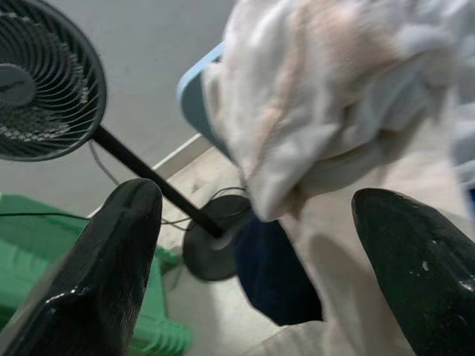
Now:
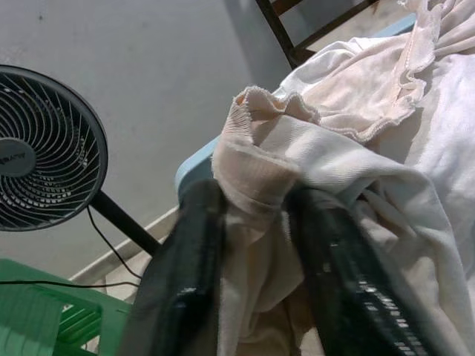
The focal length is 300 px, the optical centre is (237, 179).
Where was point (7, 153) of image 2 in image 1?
[4, 82]
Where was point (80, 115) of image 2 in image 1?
[74, 40]
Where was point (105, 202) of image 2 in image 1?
[107, 139]
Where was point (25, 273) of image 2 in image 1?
[38, 208]
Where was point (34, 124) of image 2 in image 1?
[27, 51]
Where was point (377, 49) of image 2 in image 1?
out of view
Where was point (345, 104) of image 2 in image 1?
out of view
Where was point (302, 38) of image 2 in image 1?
out of view
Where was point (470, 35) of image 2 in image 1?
out of view
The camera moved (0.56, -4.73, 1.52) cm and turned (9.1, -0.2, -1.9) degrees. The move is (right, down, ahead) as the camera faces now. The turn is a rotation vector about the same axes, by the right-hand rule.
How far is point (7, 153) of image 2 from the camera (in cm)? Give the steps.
In image 1: (4, 82)
Lens distortion: small
With the camera's turn undone = (4, 82) rotated by (-9.1, 0.2, 1.9) degrees = (17, 125)
Disparity in y = 125 - 153 = -28 px
Pixels from centre = 125 - 179 = -54 px
Depth = (focal length * move down - pixels from centre * move ahead) / disparity = (300 * (-4.73) - (-54) * 1.52) / (-28) = (-1419 - (-82.08)) / (-28) = -1336.92 / (-28) = 47.7 cm
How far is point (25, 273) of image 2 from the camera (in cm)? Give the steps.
In image 1: (38, 208)
Lens distortion: small
With the camera's turn undone = (38, 208) rotated by (-9.1, 0.2, 1.9) degrees = (33, 250)
Disparity in y = 250 - 273 = -23 px
Pixels from centre = 250 - 179 = 71 px
Depth = (focal length * move down - pixels from centre * move ahead) / disparity = (300 * (-4.73) - 71 * 1.52) / (-23) = (-1419 - 107.92) / (-23) = -1526.92 / (-23) = 66.4 cm
